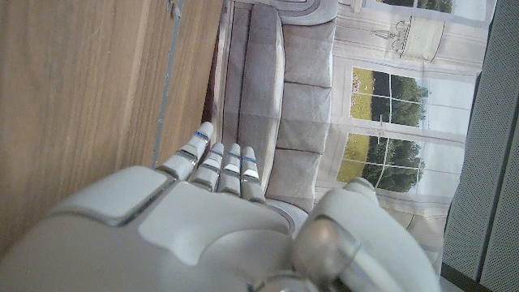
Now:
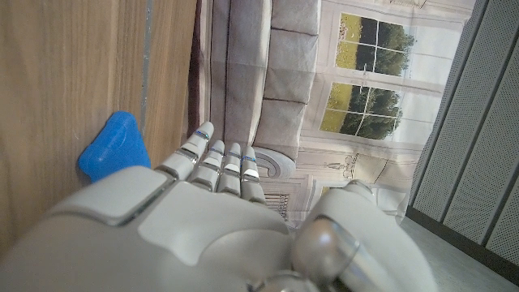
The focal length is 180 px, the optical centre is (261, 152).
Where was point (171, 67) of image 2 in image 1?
[184, 122]
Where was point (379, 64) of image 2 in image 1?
[395, 115]
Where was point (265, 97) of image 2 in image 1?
[278, 147]
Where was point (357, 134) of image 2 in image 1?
[377, 186]
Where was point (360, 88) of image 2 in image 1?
[378, 138]
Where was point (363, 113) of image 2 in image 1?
[383, 164]
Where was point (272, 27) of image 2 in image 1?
[286, 81]
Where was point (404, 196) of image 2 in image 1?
[436, 256]
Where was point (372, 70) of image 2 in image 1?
[389, 120]
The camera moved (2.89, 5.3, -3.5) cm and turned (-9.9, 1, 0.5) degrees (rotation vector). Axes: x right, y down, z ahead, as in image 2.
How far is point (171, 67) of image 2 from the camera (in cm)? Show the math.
Same point in image 1: (184, 122)
Lens distortion: small, but non-square pixels can throw off triangulation
Depth ≈ 42.2 cm
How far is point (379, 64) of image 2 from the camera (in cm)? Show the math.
Same point in image 1: (395, 115)
Lens distortion: small, but non-square pixels can throw off triangulation
Depth ≈ 57.6 cm
